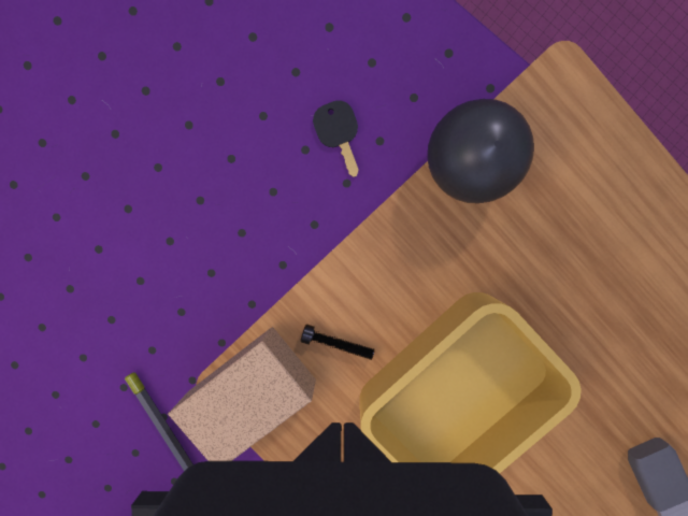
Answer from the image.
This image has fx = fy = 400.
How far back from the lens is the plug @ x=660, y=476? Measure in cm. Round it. 26 centimeters
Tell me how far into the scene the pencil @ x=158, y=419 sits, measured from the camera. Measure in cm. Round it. 27 centimeters
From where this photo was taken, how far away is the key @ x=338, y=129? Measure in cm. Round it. 25 centimeters
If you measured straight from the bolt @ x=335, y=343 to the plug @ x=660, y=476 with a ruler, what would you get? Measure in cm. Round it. 23 centimeters
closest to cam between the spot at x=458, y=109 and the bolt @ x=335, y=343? The spot at x=458, y=109
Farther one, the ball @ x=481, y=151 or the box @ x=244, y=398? The box
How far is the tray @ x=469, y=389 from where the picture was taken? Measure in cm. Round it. 27 centimeters
